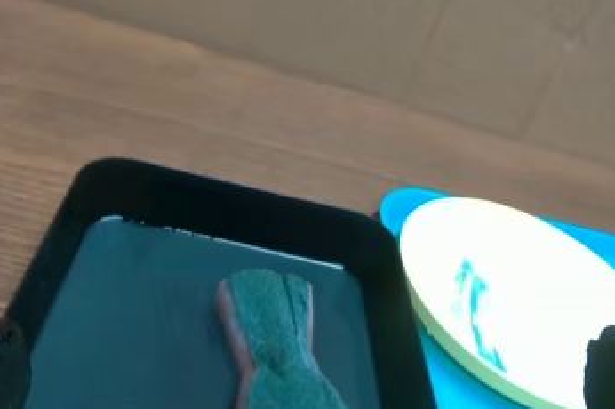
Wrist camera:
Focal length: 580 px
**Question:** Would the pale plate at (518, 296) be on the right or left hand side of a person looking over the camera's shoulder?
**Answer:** right

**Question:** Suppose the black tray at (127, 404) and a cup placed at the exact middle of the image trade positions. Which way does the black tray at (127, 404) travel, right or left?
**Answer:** right

